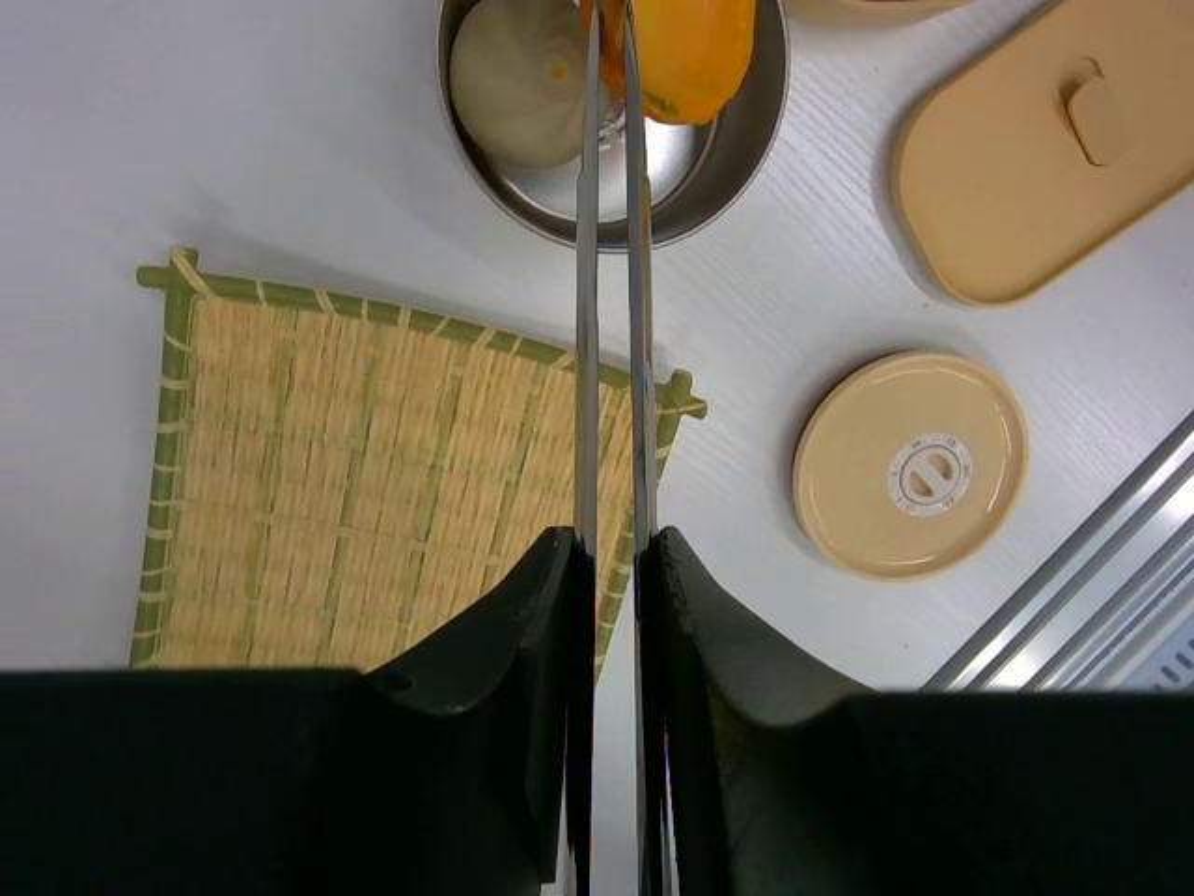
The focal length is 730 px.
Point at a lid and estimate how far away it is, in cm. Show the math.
Pixel: (915, 448)
Edge pixels: (824, 552), (997, 379)
Apparent size = sqrt((997 - 824)**2 + (552 - 379)**2) = 245 px
Physical size ~ 11.4 cm
Depth = focal length * physical size / apparent size = 730 * 11.4 / 245 = 34.0 cm
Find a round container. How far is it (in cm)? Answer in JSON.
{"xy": [698, 167], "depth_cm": 29.7}
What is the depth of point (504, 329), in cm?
31.3
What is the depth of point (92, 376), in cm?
29.7
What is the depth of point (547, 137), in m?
0.251
